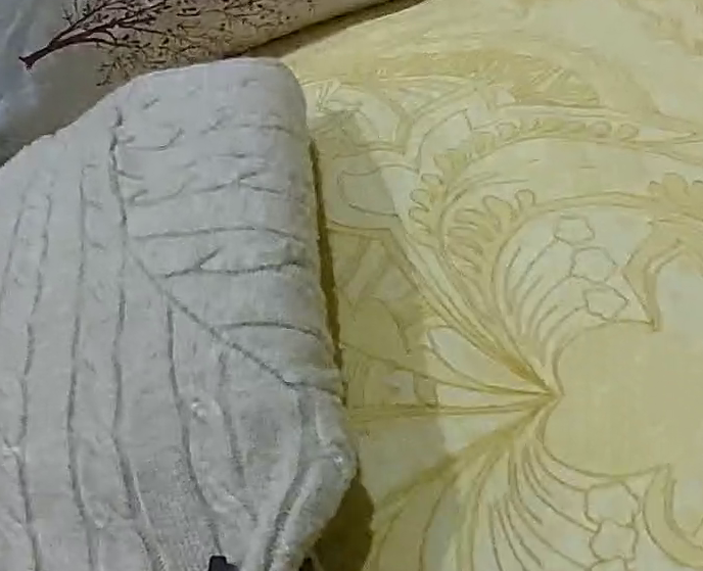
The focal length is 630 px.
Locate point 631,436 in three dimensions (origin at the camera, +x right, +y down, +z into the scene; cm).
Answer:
(6.5, 3.1, 13.3)

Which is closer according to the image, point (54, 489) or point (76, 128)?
point (54, 489)

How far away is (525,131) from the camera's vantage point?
20.8 centimetres

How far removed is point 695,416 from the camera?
131 mm

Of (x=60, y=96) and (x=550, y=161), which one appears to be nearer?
(x=550, y=161)

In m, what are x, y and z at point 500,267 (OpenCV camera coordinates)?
(0.041, -0.006, 0.174)

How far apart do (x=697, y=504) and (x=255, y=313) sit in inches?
4.44

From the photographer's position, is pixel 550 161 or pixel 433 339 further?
pixel 550 161

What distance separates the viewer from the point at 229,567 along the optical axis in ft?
0.370

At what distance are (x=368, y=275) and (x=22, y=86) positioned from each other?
19.4 centimetres

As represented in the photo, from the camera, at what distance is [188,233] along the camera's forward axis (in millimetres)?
177

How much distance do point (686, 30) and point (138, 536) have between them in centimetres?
27.4

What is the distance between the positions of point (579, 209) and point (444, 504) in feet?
0.316

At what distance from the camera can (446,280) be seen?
0.176m

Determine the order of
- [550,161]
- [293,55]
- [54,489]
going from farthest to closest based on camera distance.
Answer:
1. [293,55]
2. [550,161]
3. [54,489]

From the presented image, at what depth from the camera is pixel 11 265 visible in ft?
0.657

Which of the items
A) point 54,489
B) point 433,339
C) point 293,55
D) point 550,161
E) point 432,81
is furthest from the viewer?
point 293,55

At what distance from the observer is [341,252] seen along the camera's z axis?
195mm

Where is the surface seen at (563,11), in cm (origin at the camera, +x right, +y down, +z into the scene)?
(9.6, -12.5, 25.4)

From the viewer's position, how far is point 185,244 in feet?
0.572

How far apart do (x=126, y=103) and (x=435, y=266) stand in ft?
0.468

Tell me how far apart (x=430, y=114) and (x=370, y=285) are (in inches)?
3.16

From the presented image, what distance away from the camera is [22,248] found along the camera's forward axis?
204 millimetres
